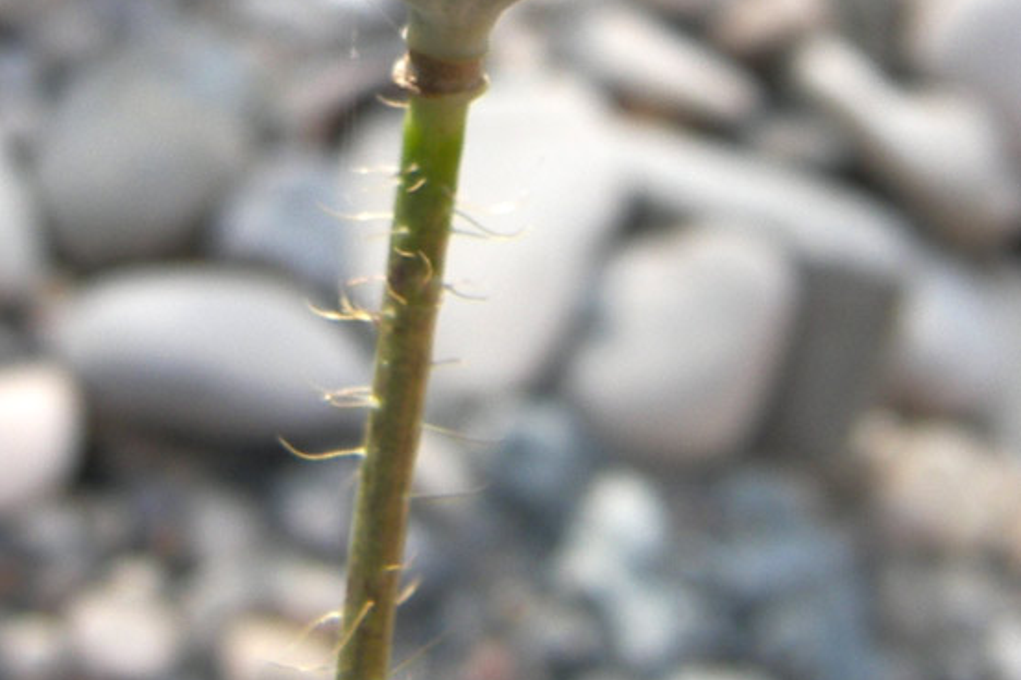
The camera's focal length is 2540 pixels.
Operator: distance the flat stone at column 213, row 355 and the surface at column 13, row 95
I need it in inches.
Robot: 1.9 inches.
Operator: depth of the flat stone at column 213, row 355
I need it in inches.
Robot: 10.1 inches.
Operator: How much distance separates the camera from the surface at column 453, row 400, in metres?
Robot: 0.269 metres.
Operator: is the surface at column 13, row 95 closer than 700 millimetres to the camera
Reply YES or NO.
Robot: YES.
